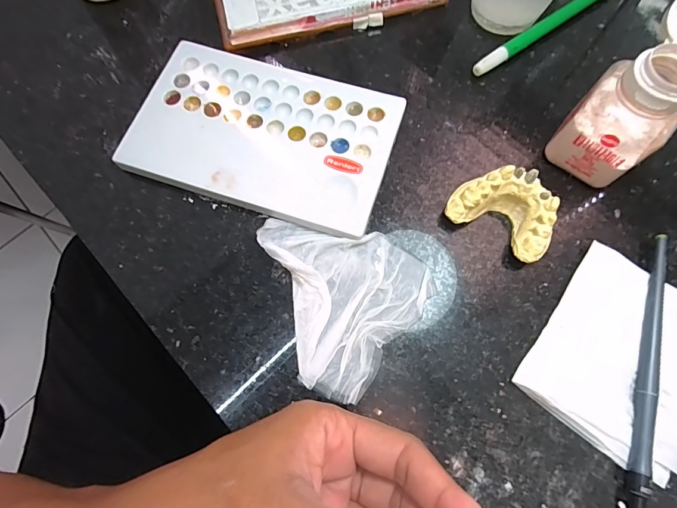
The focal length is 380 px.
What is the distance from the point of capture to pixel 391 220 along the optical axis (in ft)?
0.72

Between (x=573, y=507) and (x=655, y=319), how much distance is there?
10.1cm

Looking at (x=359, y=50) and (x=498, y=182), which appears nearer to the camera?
(x=498, y=182)

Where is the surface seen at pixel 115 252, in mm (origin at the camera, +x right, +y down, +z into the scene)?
(-128, -1, 218)

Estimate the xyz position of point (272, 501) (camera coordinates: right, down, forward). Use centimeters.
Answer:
(-2.0, 7.7, 11.7)

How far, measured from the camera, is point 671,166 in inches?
8.87

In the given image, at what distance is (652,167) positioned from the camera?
22.5cm

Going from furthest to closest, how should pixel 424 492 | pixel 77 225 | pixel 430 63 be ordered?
pixel 430 63
pixel 77 225
pixel 424 492

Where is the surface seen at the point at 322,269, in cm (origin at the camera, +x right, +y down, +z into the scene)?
(-0.9, 0.9, 21.2)

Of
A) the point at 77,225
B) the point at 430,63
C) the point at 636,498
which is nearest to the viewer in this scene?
the point at 636,498

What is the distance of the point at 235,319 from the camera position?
20.6cm

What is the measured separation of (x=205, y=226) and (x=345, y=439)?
13.9cm

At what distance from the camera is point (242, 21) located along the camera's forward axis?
0.25m

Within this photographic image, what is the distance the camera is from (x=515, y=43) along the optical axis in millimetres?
243

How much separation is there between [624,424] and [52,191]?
337 millimetres

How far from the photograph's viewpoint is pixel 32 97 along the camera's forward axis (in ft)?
0.82

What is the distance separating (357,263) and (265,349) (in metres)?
0.07

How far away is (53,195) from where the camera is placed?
229mm

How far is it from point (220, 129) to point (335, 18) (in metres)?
0.11

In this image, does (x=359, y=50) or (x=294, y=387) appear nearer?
(x=294, y=387)

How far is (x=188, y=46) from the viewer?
0.802ft

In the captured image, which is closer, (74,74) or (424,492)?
(424,492)
